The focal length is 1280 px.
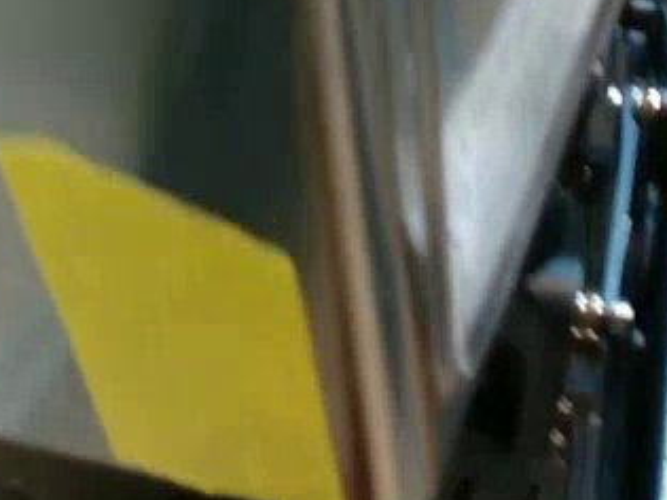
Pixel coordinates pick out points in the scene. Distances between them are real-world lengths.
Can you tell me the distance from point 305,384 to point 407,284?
0.041 ft

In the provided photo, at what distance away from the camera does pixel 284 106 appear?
0.307ft

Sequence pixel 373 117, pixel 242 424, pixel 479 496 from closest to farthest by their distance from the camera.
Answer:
pixel 373 117
pixel 242 424
pixel 479 496

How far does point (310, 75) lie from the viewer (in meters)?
0.087

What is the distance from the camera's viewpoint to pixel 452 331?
11.0 cm

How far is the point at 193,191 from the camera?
102 millimetres

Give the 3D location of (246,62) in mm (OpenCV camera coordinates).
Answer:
(-6, -13, 93)

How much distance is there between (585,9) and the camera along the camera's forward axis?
140mm

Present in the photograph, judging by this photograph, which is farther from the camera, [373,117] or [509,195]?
[509,195]

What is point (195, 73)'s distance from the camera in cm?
9.5

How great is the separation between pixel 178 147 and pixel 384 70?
0.020 meters

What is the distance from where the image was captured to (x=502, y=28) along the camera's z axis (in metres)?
0.112

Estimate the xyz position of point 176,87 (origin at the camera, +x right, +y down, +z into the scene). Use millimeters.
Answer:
(-12, -12, 97)

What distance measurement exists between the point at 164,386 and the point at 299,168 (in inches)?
1.22

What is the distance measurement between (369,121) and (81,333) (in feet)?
0.138

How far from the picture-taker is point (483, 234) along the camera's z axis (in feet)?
0.376

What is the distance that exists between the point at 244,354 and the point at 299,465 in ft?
0.037

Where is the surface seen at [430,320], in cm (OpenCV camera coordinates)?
(0.8, 0.6, 10.9)

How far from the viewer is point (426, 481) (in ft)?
0.381

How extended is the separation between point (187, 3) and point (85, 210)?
2.5cm

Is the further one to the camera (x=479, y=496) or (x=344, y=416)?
(x=479, y=496)

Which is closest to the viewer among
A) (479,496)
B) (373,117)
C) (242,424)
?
(373,117)
